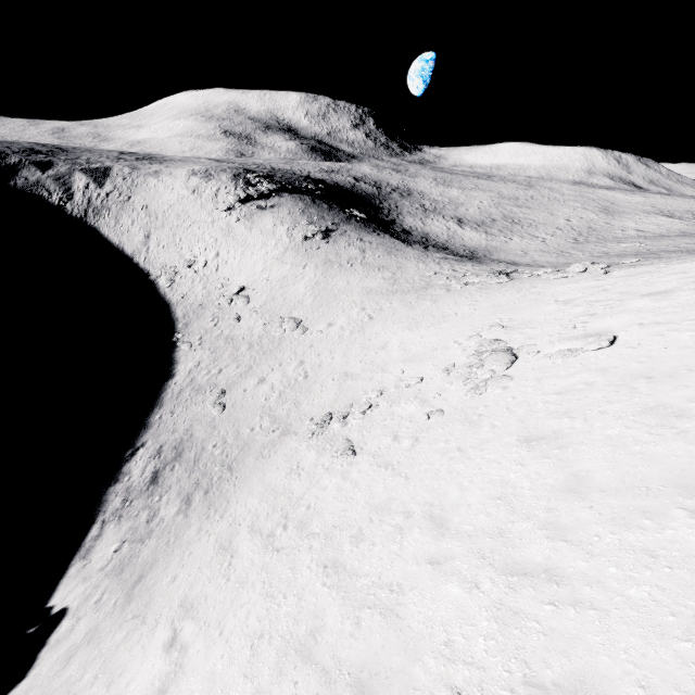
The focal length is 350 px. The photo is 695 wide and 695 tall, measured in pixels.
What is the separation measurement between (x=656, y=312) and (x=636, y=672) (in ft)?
39.9

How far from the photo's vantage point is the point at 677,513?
599 cm

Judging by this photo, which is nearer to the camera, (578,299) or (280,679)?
(280,679)

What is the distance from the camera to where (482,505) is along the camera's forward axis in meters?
8.66

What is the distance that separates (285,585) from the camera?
384 inches

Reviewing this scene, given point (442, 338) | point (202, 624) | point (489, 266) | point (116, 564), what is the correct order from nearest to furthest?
point (202, 624) < point (116, 564) < point (442, 338) < point (489, 266)

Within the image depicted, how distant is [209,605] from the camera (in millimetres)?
10336

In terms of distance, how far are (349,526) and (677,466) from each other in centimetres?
825

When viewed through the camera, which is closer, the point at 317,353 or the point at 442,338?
the point at 442,338

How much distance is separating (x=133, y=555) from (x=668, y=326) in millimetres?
21064

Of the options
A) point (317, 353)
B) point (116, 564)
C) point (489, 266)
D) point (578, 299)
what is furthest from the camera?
point (489, 266)

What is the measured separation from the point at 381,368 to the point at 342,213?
38.3 meters

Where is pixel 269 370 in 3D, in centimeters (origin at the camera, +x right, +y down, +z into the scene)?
(-618, 186, 2767)

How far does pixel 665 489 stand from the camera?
6480 millimetres

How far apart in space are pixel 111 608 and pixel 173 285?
37242 millimetres

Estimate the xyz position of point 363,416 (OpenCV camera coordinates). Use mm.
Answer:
(794, 3476, 17516)

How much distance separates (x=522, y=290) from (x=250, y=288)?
1143 inches

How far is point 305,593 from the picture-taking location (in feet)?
30.0

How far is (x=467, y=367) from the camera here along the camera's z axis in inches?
618

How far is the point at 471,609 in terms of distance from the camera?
6.44m

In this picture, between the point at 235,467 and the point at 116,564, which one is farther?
the point at 235,467

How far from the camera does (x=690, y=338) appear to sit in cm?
1010

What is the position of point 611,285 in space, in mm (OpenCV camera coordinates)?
(12983, -3066, 17062)
